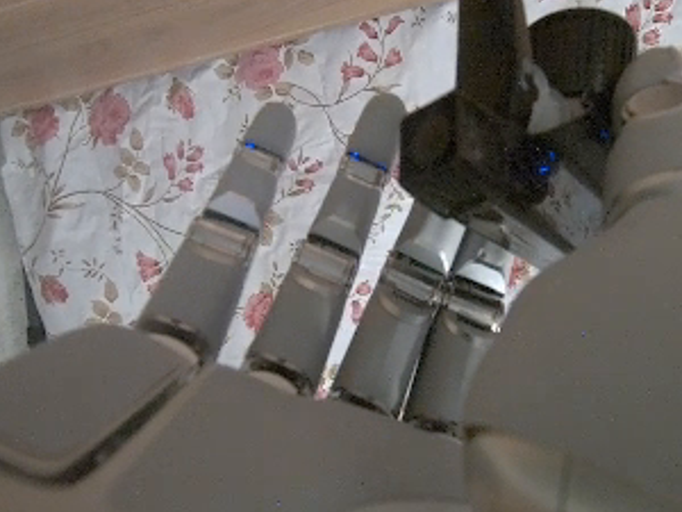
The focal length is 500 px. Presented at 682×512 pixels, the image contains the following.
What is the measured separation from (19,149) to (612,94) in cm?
77.7

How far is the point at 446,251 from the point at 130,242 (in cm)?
62.4

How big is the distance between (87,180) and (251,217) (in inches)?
25.46

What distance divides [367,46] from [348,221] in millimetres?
537

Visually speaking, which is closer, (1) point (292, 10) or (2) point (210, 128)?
(1) point (292, 10)

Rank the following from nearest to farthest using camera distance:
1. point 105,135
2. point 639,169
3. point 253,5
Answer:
point 639,169 → point 253,5 → point 105,135

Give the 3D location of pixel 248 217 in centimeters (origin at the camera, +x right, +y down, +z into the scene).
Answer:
(-2.2, -0.9, 12.9)

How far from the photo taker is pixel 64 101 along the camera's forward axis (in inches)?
27.45

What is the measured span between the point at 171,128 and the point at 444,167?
2.073 feet

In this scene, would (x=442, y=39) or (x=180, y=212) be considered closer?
(x=442, y=39)

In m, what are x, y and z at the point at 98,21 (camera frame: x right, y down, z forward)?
(-0.234, -0.212, 0.544)

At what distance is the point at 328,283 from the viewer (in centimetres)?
12.4

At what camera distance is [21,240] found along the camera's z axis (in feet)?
2.337

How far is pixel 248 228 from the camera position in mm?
127

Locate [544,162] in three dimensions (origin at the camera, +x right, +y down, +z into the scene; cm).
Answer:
(4.2, -1.8, 10.1)

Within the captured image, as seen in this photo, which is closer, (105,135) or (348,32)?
(348,32)

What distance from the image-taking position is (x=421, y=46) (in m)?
0.607

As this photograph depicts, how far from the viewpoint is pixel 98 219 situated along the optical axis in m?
0.691

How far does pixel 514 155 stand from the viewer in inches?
3.79

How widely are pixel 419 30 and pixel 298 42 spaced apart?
147mm

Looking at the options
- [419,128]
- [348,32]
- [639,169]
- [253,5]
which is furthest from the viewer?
[348,32]

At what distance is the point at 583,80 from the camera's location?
0.370 ft

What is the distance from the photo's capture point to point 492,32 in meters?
0.097
